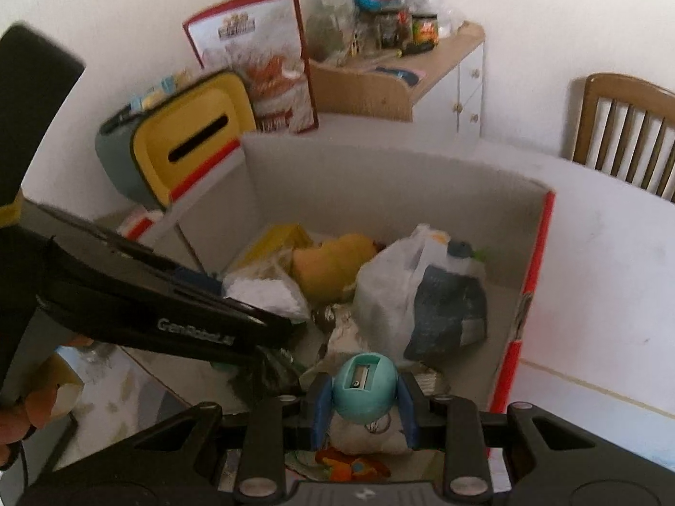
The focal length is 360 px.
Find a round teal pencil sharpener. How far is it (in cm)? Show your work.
Position in the image: (365, 391)
Edge pixels: (362, 425), (367, 352)
Apparent size = sqrt((367 - 362)^2 + (425 - 352)^2) = 73 px
Real size ≈ 2.7 cm
Distance from the camera = focal length * real size / apparent size = 360 * 2.7 / 73 = 13.3 cm
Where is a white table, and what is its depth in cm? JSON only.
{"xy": [632, 283], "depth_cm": 27.2}
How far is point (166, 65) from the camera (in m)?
0.415
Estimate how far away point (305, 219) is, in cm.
35.3
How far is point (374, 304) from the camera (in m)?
0.202
